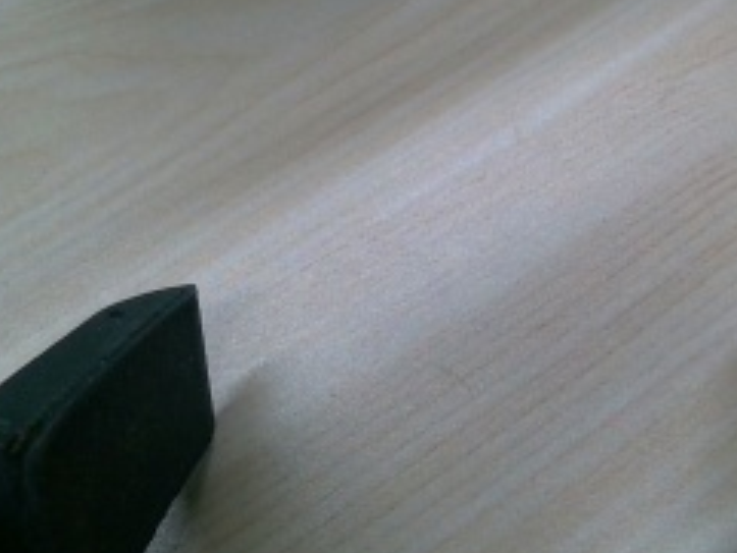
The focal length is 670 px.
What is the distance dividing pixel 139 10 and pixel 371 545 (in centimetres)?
12.2

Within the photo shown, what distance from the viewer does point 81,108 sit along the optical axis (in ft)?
0.468

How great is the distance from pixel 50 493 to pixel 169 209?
7.3cm

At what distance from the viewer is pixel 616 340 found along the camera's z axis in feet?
0.352

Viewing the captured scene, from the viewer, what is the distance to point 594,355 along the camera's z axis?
107 mm

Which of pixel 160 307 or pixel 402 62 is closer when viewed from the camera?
pixel 160 307

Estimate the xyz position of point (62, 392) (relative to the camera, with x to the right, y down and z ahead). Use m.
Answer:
(-0.029, 0.011, 0.069)

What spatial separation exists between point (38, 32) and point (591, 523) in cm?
14.9

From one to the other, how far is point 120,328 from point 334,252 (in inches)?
1.87

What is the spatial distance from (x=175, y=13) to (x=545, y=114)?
84 millimetres

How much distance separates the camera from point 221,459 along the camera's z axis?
10.9 cm

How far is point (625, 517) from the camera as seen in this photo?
0.315ft

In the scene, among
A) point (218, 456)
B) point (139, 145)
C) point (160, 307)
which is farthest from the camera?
point (139, 145)

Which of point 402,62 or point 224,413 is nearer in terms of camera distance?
point 224,413

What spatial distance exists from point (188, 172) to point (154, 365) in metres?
0.060

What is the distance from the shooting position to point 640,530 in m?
0.095

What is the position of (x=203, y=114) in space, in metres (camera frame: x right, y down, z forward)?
(-0.032, -0.032, 0.138)

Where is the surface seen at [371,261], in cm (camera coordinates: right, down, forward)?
(0.1, -0.3, 12.0)

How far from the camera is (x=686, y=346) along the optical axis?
105mm

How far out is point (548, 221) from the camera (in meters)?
0.118

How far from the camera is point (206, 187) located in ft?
0.429

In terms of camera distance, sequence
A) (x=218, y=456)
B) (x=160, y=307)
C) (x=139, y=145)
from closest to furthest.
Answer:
1. (x=160, y=307)
2. (x=218, y=456)
3. (x=139, y=145)
